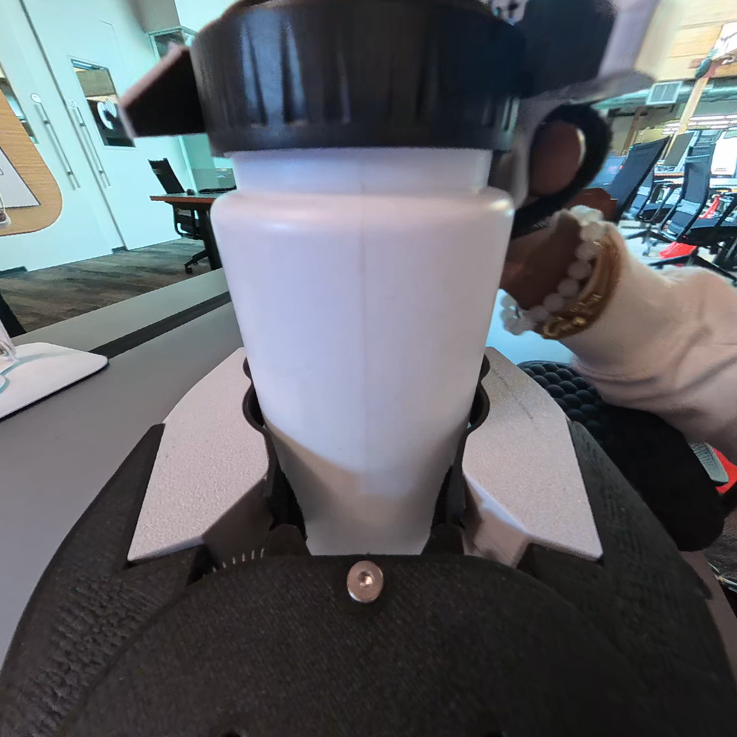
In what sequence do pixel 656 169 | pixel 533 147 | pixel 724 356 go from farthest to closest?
1. pixel 656 169
2. pixel 724 356
3. pixel 533 147

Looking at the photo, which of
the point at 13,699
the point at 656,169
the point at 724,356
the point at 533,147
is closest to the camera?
the point at 13,699

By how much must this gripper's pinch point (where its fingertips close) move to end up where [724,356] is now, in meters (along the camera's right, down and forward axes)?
(0.215, 0.002, 0.042)

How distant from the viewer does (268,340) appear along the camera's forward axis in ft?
0.222

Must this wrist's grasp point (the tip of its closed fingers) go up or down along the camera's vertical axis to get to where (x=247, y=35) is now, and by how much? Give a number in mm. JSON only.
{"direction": "up", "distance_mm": 37}

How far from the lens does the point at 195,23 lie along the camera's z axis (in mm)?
3943

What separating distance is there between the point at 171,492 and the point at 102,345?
18.34 inches

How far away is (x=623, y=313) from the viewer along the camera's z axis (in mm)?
180

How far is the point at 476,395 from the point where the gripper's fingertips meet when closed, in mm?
60

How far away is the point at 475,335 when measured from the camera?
0.231 ft

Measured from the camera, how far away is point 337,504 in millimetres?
89

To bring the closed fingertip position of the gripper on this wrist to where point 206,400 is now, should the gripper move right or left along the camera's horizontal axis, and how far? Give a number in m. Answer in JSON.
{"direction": "left", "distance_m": 0.048}

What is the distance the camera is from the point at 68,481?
22.8cm

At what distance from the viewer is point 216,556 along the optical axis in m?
0.061

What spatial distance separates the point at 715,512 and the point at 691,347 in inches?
3.92

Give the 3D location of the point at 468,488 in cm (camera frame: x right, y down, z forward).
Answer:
(2.2, 2.7, 6.9)

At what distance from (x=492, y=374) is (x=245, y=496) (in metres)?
0.082

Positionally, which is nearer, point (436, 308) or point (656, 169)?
point (436, 308)

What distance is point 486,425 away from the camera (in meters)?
0.084

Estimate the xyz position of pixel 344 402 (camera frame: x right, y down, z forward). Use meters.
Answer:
(-0.005, 0.008, 0.069)

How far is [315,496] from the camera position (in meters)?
0.091

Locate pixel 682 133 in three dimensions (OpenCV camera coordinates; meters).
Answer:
(4.658, -3.491, 4.584)

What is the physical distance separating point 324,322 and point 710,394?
0.262m

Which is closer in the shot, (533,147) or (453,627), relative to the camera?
(453,627)

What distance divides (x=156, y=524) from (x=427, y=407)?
0.061m

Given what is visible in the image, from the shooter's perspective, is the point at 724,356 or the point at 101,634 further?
the point at 724,356

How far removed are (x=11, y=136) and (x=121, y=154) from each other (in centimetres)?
528.8
